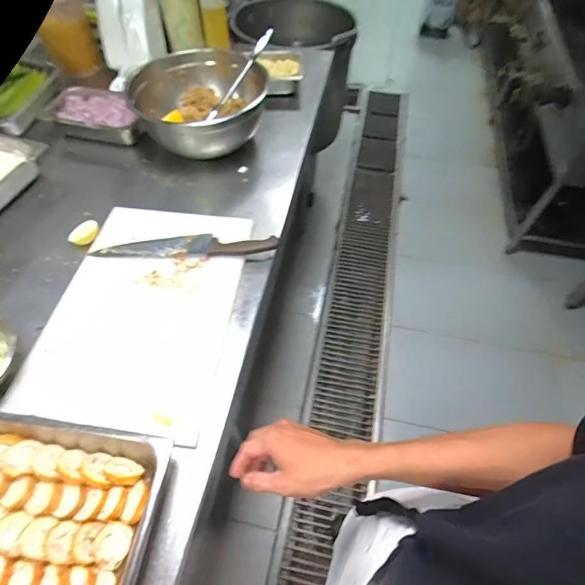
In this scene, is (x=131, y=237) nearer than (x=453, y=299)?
Yes

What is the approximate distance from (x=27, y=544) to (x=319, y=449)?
392 millimetres

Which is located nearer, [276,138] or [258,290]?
[258,290]

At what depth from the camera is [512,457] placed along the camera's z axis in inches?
14.82

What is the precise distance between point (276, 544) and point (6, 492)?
3.179 feet

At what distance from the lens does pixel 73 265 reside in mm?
761

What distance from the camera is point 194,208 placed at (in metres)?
0.857

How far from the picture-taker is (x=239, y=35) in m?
1.491

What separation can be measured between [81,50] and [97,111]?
44.4 centimetres

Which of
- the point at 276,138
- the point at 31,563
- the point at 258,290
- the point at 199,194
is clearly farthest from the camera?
the point at 276,138

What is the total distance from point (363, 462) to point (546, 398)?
67.06 inches

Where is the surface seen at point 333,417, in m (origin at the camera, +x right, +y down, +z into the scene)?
(0.160, 0.492, 1.493)

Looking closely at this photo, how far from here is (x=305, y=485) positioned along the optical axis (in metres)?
0.405

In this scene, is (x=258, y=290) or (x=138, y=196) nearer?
(x=258, y=290)

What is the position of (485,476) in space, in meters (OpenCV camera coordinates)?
(0.193, 0.185, 0.381)

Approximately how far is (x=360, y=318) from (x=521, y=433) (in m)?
1.371

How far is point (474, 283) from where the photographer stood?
177.0cm

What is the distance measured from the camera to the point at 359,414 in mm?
1513

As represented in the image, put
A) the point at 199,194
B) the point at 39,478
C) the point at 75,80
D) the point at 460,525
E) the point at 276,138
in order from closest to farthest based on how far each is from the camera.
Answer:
the point at 460,525 → the point at 39,478 → the point at 199,194 → the point at 276,138 → the point at 75,80

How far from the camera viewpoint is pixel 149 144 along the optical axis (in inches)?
40.02

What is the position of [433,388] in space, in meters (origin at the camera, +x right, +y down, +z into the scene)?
(0.633, 0.431, 1.708)

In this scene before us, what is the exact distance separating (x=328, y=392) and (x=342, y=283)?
22.60 inches

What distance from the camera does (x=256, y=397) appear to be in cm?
139.6
